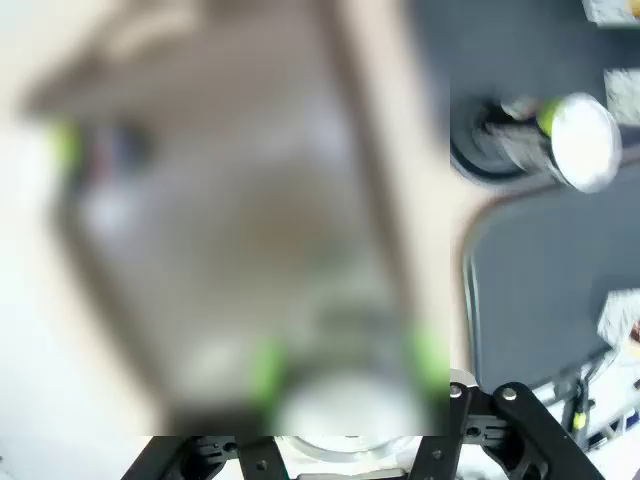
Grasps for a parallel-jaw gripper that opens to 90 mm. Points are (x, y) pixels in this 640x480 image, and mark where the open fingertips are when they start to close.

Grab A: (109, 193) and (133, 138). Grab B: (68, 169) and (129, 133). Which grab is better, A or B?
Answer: B

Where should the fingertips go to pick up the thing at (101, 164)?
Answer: [[85, 177], [108, 122]]

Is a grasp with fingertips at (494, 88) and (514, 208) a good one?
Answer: No

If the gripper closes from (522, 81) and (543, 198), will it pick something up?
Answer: Yes

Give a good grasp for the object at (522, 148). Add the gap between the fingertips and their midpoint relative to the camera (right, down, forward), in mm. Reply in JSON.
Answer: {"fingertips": [[550, 193], [563, 80]], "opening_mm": 74, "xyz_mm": [149, -67, 186]}

